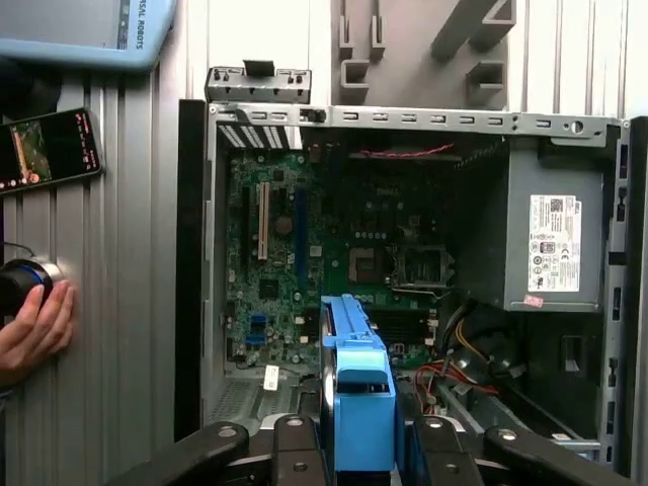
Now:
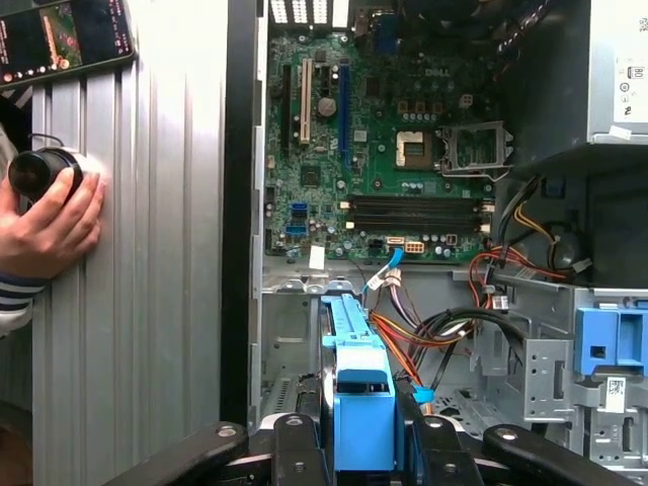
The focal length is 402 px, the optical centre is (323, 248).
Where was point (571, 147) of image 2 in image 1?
[494, 304]
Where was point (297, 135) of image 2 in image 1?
[255, 252]
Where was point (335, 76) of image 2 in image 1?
[292, 197]
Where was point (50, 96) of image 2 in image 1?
[20, 207]
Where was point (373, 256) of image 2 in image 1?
hidden
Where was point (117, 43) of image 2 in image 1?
[86, 159]
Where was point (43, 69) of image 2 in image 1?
[13, 183]
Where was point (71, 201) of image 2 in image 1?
[41, 315]
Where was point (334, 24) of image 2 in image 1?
[291, 147]
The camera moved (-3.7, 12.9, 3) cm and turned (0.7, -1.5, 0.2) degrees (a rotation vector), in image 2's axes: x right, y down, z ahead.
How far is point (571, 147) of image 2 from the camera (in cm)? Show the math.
In image 1: (494, 304)
Lens distortion: small
Without the rotation = (494, 304) rotated by (-0.7, 1.5, -0.2) degrees = (507, 309)
Disparity in y = 309 - 147 = 162 px
Pixels from centre = 309 - 248 = 61 px
Depth = (focal length · move down - pixels from centre · move ahead) / disparity = (402 · 12.9 - 61 · 3) / 162 = (5185.8 - 183) / 162 = 5002.8 / 162 = 30.9 cm
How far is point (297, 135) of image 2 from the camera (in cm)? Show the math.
In image 1: (255, 252)
Lens distortion: small
Without the rotation = (255, 252) rotated by (-0.7, 1.5, -0.2) degrees = (266, 257)
Disparity in y = 257 - 135 = 122 px
Pixels from centre = 257 - 248 = 9 px
Depth = (focal length · move down - pixels from centre · move ahead) / disparity = (402 · 12.9 - 9 · 3) / 122 = (5185.8 - 27) / 122 = 5158.8 / 122 = 42.3 cm
